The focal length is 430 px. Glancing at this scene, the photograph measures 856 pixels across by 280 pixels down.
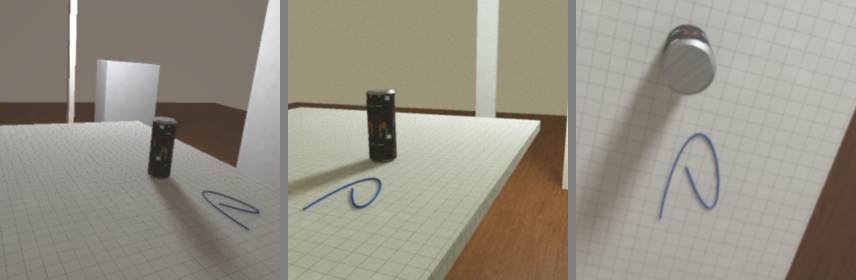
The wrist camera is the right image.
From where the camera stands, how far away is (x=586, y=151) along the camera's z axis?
0.56 m

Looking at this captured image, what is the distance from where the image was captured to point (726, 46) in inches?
20.52

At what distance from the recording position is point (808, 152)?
1.907ft

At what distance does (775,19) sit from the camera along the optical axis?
514 mm

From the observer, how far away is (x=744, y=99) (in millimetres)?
548
